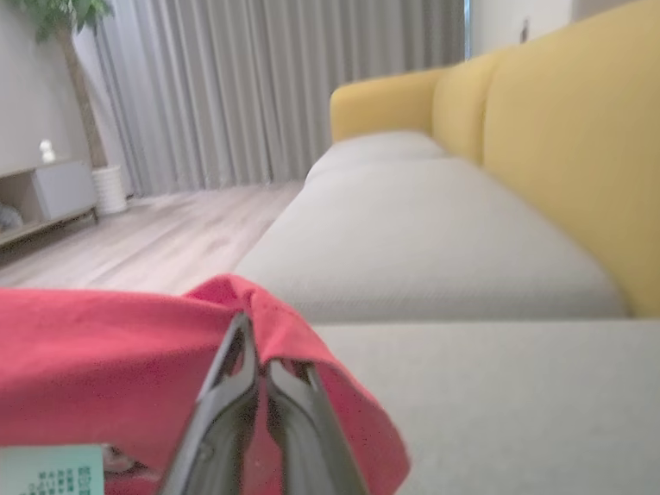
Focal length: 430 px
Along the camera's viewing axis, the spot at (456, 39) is 3.36 m out.
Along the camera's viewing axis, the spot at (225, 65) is 3.53 m out.
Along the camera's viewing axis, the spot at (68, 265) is 2.01 m out.
